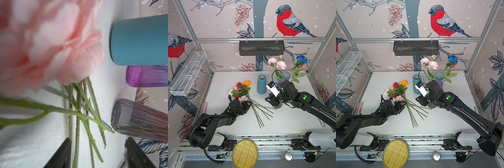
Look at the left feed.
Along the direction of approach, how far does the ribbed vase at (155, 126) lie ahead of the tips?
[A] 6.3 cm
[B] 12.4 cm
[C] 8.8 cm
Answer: [B]
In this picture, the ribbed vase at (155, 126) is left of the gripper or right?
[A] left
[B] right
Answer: [B]
